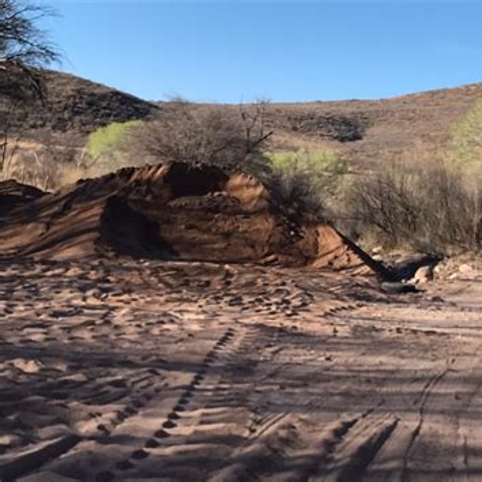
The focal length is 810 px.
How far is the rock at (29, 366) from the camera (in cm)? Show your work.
Edge pixels: (11, 362), (43, 366)
Physical size ≈ 26.2 cm
Size in pixels = √((43 − 11)² + (366 − 362)²) = 32 px
Distance = focal length × physical size ÷ size in pixels = 810 × 26.2 ÷ 32 = 663.2 cm
